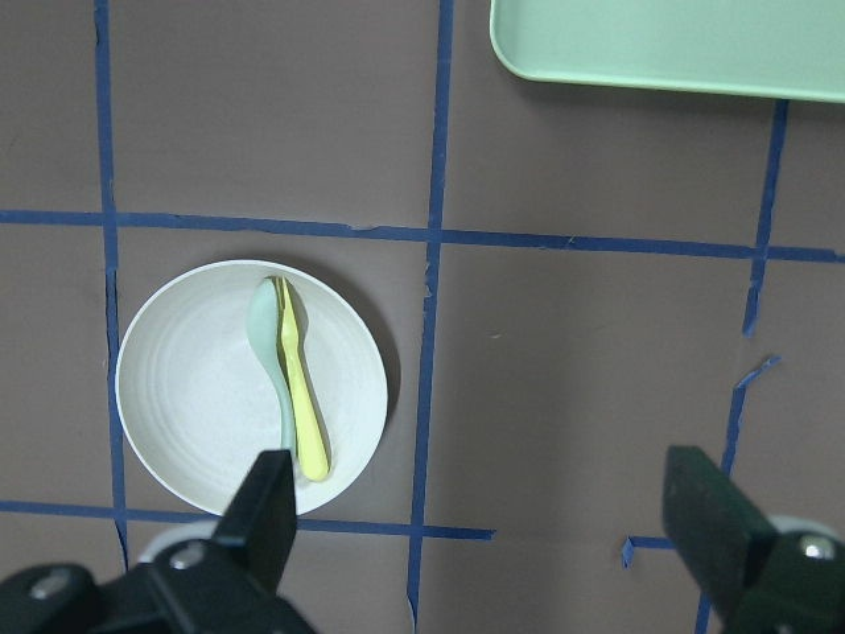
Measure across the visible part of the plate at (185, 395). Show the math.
Real size ≈ 19.9 cm
Opposite edges: (116, 387), (387, 387)
Apparent size = 387 - 116 = 271 px
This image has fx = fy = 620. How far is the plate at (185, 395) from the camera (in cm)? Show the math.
Depth = focal length * real size / apparent size = 620 * 19.9 / 271 = 45.5 cm
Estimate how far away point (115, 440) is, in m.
0.492
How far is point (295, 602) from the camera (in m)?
0.513
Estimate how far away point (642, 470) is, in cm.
48.5
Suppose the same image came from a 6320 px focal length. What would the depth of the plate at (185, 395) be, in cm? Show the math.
Depth = focal length * real size / apparent size = 6320 * 19.9 / 271 = 464.1 cm
